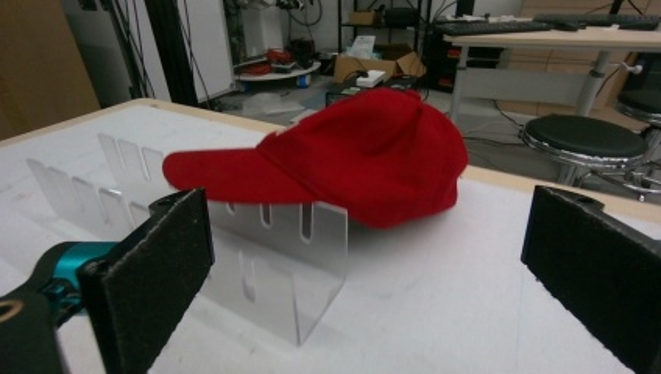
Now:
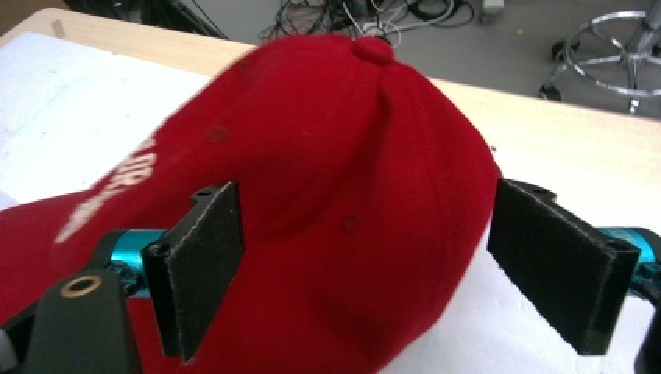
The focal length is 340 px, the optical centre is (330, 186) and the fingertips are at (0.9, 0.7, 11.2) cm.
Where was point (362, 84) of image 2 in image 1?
[410, 101]
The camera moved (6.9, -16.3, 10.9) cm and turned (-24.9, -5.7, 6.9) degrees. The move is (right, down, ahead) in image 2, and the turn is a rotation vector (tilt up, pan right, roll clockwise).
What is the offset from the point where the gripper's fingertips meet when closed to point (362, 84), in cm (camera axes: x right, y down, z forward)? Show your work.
Match in image 1: (410, 101)
Lens distortion: small
Without the rotation = (410, 101) rotated by (24.9, 5.7, -6.9) degrees = (448, -111)
Disparity in y = -111 - 84 = -195 px
Pixels from centre = -111 - 186 = -297 px
Depth = (focal length · move down - pixels from centre · move ahead) / disparity = (340 · (-16.3) - (-297) · 10.9) / (-195) = (-5542 - (-3237.3)) / (-195) = -2304.7 / (-195) = 11.8 cm
Right of the camera = (x - centre x) · depth / focal length = (362 - 330) · 11.8 / 340 = 1.1 cm
Down from the camera = (y - centre y) · depth / focal length = (84 - 186) · 11.8 / 340 = -3.5 cm
From the fingertips = (right, down, depth) - fingertips = (1.1, -3.5, 11.8) - (0.9, 0.7, 11.2) = (0.2, -4.2, 0.6) cm
Between the fingers? no
